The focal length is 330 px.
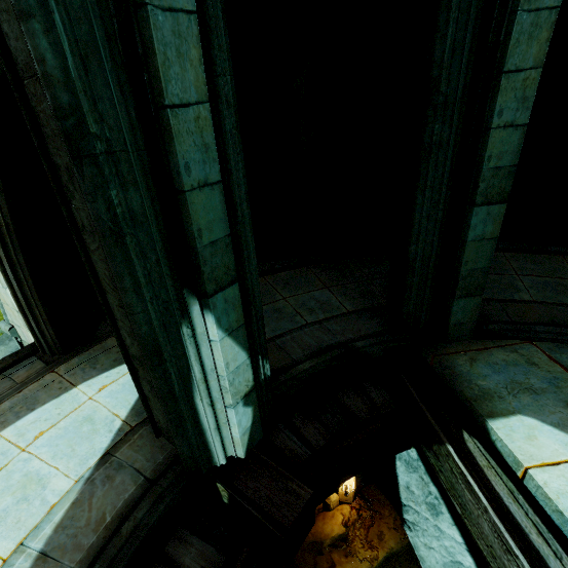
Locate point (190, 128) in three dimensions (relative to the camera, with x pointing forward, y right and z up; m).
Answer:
(2.00, -0.58, 0.93)

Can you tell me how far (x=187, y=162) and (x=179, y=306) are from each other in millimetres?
1003

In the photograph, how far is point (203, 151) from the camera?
212cm

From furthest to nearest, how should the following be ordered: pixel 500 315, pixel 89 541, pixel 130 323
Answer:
1. pixel 500 315
2. pixel 89 541
3. pixel 130 323

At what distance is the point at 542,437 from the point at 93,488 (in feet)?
14.8

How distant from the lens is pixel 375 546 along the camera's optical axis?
1075 cm

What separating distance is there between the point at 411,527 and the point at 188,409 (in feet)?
12.4

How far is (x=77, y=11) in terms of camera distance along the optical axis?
1590mm

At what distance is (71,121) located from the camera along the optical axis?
1.70 meters

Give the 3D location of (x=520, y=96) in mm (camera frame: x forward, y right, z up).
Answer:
(3348, 2246, 1794)

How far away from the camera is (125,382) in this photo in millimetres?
4351

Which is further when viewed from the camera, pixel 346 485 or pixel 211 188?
pixel 346 485

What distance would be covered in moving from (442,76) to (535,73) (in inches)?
31.7

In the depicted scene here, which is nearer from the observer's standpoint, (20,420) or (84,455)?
(84,455)

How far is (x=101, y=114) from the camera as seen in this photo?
1759 millimetres

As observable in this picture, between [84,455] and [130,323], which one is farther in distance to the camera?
[84,455]

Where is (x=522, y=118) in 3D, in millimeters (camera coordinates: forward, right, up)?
(3447, 2339, 1628)

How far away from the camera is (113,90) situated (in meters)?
1.74

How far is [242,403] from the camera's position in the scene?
122 inches

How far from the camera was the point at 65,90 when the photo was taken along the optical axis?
1651 mm

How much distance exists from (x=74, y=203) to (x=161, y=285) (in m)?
0.85

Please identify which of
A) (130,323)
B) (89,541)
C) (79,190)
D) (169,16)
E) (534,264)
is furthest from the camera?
(534,264)

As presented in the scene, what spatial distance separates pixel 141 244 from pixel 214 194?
1.95 feet
